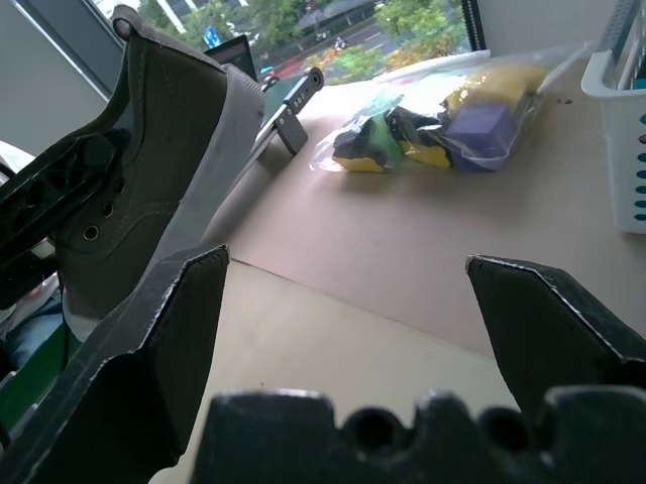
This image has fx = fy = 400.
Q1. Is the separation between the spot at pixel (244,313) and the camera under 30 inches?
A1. yes

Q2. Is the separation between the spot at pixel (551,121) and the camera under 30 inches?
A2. yes

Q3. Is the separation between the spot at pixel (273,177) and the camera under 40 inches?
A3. yes

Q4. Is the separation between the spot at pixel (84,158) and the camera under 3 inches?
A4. no

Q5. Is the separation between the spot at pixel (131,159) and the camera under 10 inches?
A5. yes

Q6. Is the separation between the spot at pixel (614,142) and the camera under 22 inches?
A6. yes

